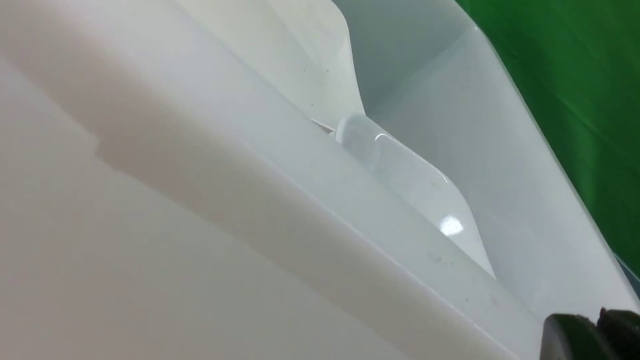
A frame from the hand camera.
(1) How far apart are the point at (227,161) and the point at (405,206) in real space, point to point? Report lengths in mm. Reply in plain English.
Solution: In the real scene, the point at (227,161) and the point at (405,206) are separated by 48 mm, point to point.
(2) Along the viewing direction, how far away is the point at (346,237)? Report lengths in mm. Reply in plain English.
Solution: Along the camera's viewing axis, the point at (346,237) is 115 mm out.
(3) Measure how far the point at (526,32) and the point at (266,201) are from each other. Report lengths in mm. Reply in plain English.
Solution: The distance of the point at (526,32) from the point at (266,201) is about 568 mm.
(4) Who's farther from the camera here, the point at (526,32) or the point at (266,201)? Reply in plain English.
Solution: Of the pair the point at (526,32) and the point at (266,201), the one farther out is the point at (526,32).
(5) I want to know how far the point at (60,113) is from the camera. Report lengths in mm. Reply in plain English.
Solution: Measured from the camera, the point at (60,113) is 105 mm away.
(6) closer to camera: the point at (405,206) or the point at (227,161)? Reply in plain English.
Solution: Of the point at (405,206) and the point at (227,161), the one in front from the camera's view is the point at (227,161).
(7) In this picture, how far from the camera is the point at (249,42)? Report lengths in mm. Reply in plain English.
Solution: By my estimate, the point at (249,42) is 455 mm from the camera.
(8) Q: distance between the point at (60,113) and the point at (249,42)? Report lengths in mm. Reply in plain English.
Solution: Going straight from the point at (60,113) to the point at (249,42) covers 361 mm.
